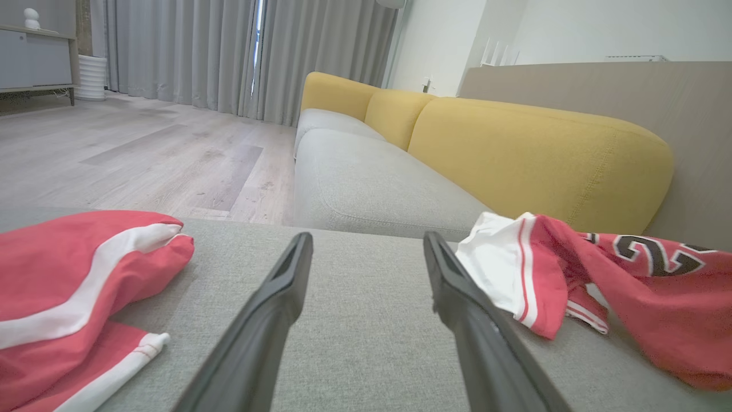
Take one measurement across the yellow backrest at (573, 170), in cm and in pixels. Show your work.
Real size ~ 109.7 cm
Edge pixels: (411, 137), (667, 189)
Apparent size = sqrt((667 - 411)**2 + (189 - 137)**2) = 261 px
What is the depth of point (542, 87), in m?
1.178
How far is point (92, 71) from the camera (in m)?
2.178
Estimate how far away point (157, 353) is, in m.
0.177
